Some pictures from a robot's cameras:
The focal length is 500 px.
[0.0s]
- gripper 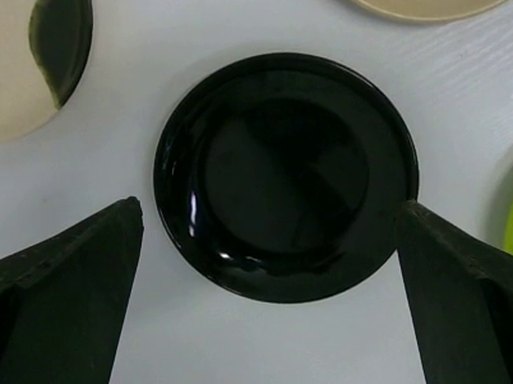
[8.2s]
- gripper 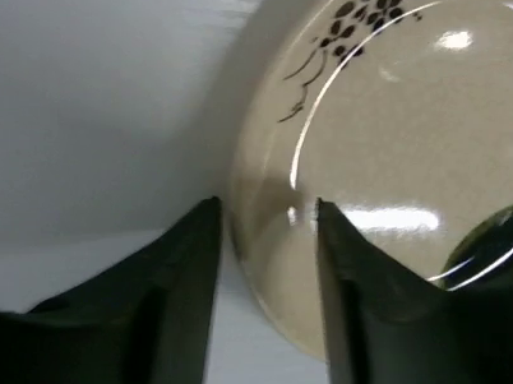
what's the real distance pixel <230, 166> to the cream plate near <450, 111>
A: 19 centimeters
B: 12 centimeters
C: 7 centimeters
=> C
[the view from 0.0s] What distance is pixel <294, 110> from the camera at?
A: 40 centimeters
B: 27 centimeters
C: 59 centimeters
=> B
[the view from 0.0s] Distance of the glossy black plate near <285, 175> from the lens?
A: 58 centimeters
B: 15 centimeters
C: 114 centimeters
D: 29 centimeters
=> D
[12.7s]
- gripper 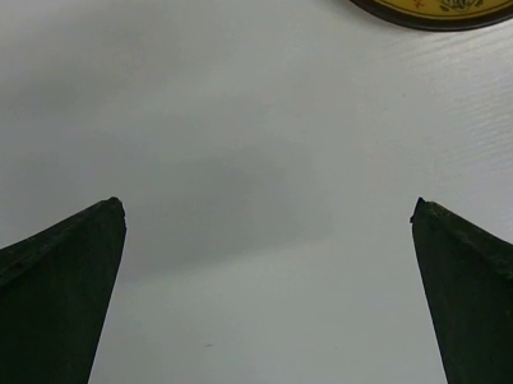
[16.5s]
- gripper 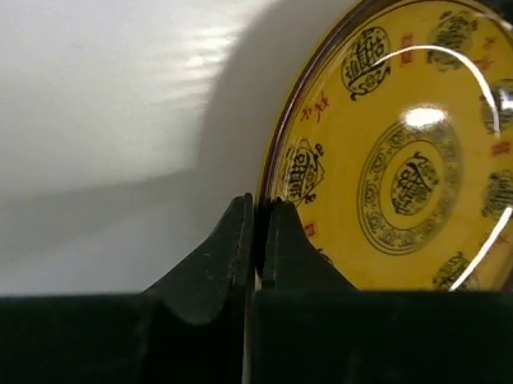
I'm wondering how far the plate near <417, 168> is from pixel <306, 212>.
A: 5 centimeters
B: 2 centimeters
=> A
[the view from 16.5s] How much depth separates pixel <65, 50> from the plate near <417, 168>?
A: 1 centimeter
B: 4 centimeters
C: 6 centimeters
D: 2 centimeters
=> B
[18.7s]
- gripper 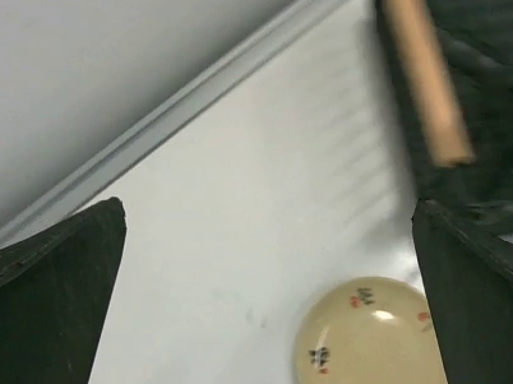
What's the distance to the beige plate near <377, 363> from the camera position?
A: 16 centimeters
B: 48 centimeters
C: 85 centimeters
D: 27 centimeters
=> B
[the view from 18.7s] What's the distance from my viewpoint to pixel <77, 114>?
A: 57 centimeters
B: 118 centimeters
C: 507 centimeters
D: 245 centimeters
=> A
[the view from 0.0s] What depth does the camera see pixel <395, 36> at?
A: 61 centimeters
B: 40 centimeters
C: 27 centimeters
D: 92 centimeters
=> C
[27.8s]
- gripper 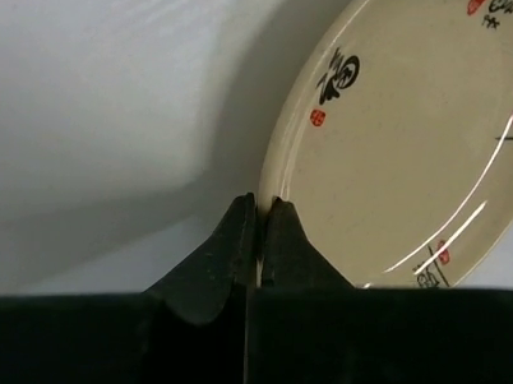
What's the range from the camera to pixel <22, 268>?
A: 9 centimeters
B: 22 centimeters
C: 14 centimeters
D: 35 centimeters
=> C
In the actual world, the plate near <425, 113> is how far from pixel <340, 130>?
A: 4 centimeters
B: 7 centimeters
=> A
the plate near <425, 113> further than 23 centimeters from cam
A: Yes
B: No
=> B
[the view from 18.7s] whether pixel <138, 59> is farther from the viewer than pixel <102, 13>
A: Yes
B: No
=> A
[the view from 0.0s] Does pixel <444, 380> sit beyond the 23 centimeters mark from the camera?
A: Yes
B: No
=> B
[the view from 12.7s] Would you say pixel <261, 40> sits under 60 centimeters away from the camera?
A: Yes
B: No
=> A
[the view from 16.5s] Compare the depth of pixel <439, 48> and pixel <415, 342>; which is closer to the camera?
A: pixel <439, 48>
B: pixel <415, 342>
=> B
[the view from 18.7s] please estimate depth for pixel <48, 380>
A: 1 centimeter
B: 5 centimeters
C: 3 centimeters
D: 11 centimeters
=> D
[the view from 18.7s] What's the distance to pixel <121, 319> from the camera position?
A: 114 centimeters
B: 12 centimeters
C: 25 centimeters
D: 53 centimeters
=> D
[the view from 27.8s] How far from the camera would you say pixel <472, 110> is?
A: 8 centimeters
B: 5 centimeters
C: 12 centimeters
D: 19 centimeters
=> D
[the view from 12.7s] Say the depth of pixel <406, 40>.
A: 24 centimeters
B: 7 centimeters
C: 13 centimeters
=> A
